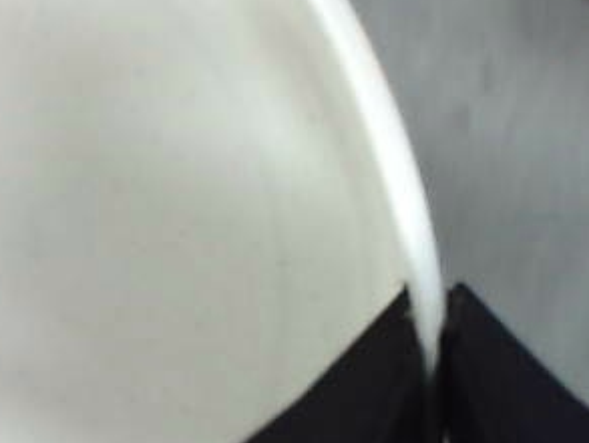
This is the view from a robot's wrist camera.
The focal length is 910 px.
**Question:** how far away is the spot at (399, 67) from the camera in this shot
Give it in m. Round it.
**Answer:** Maybe 0.47 metres.

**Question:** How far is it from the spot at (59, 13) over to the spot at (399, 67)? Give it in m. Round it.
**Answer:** They're about 0.33 metres apart.

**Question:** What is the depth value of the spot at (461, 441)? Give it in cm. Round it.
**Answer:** I'd say 11 centimetres.

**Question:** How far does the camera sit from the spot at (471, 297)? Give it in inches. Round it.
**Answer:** Estimated at 5 inches.

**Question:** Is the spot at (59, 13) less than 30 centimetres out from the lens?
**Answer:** yes

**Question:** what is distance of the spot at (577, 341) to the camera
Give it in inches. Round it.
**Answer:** It's roughly 16 inches from the lens.

